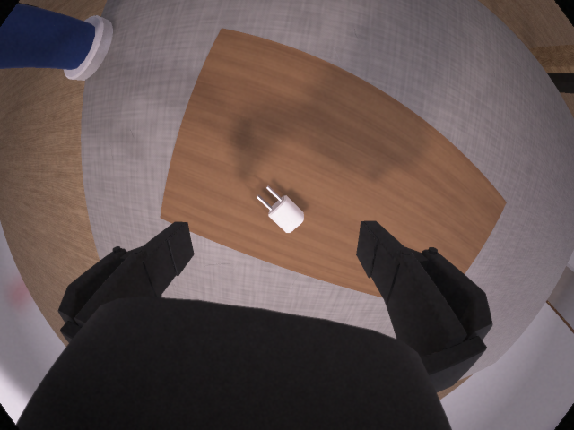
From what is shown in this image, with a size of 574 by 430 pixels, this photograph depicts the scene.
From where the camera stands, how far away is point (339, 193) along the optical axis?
0.672 feet

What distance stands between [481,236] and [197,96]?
1.330 feet

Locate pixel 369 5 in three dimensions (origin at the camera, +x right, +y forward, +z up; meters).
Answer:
(0.083, 0.129, 0.211)

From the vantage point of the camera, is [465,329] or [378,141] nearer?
[465,329]

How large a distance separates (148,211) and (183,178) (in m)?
0.068

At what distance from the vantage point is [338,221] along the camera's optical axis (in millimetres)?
217

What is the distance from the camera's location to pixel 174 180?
201mm

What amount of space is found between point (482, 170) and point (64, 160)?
1928 mm

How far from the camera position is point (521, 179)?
189 millimetres

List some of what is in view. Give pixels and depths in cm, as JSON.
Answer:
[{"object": "plug", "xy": [284, 212], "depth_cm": 18.9}]

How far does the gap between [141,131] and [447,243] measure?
1.297 ft

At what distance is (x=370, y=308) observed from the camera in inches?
10.60

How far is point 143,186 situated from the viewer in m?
0.204

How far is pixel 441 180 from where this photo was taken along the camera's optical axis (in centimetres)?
19.7

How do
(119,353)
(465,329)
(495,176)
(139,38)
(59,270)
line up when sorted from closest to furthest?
(119,353), (465,329), (139,38), (495,176), (59,270)

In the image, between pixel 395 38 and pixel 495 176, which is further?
pixel 495 176

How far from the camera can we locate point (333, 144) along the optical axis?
187 mm

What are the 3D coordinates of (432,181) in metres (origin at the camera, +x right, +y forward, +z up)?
(0.162, 0.198, 0.037)
